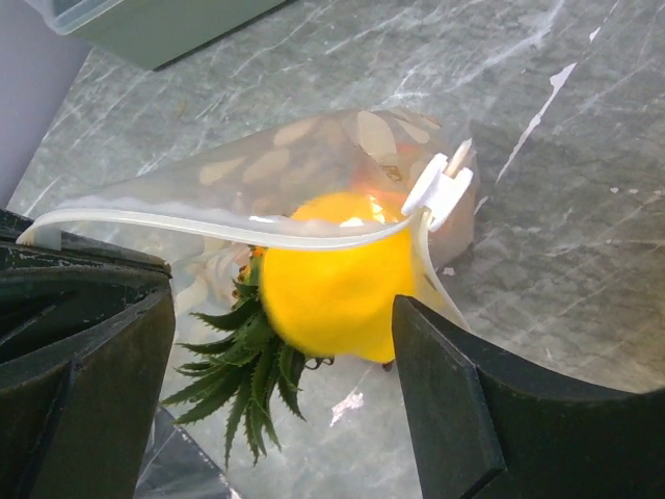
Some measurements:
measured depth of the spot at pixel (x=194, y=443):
405 millimetres.
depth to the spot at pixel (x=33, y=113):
540 millimetres.
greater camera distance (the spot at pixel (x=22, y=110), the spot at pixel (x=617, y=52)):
The spot at pixel (x=22, y=110).
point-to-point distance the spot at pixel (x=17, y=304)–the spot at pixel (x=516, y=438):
134 millimetres.
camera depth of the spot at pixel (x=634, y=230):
311 millimetres.
